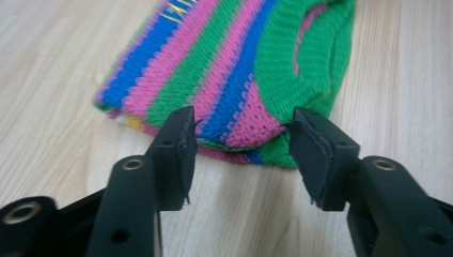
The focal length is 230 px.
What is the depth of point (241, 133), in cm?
12.4
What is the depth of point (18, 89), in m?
0.18
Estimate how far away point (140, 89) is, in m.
0.14
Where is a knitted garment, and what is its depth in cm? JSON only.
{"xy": [244, 59], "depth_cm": 14.1}
